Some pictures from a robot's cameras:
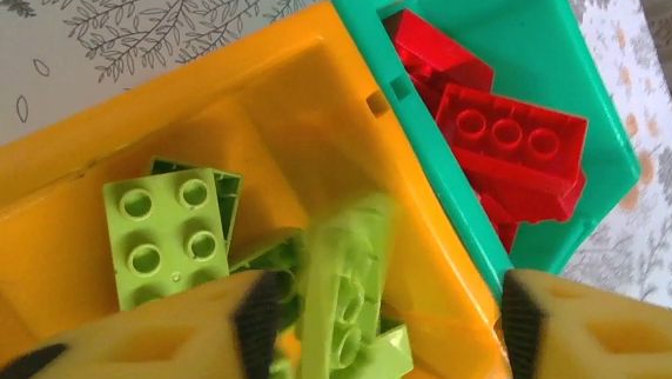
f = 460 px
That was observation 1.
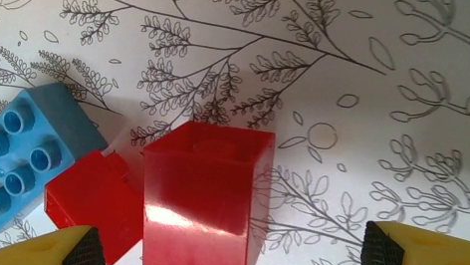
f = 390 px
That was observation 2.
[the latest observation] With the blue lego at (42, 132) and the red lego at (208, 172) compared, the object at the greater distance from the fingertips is the blue lego.
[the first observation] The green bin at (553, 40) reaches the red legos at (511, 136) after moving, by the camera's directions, 0.024 metres left, 0.045 metres down and 0.015 metres back.
